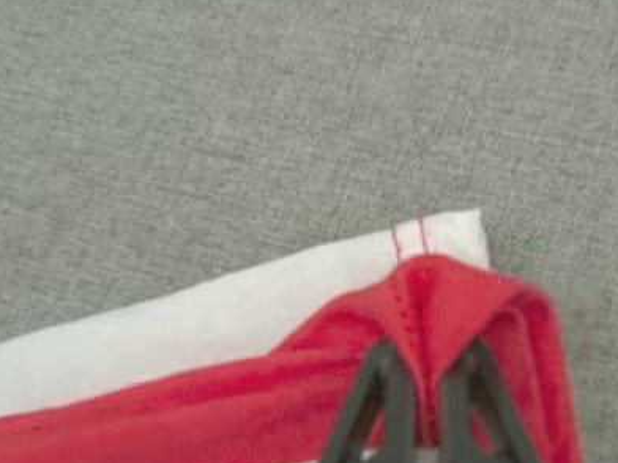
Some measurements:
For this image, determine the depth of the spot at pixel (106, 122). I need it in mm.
170 millimetres

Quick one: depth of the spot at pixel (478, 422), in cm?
8.6 centimetres

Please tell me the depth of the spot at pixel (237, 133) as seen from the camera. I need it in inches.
6.3 inches

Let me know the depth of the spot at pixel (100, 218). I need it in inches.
6.3 inches

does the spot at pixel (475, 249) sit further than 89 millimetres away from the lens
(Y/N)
Y

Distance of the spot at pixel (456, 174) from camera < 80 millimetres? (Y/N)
N

